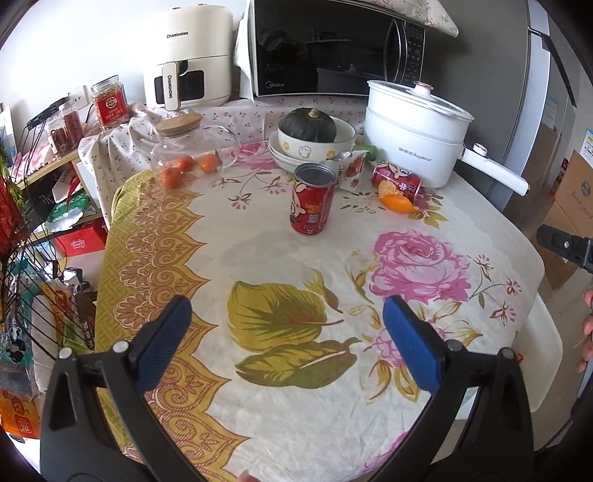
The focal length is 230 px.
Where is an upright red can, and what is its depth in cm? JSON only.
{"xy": [312, 199], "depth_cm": 26.2}
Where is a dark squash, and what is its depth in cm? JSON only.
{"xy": [308, 124], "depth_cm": 35.7}
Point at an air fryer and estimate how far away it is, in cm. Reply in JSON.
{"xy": [186, 74], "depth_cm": 39.4}
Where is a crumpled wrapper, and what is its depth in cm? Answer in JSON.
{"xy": [350, 174], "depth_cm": 36.7}
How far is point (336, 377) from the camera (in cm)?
17.9
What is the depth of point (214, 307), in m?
0.232
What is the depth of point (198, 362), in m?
0.186
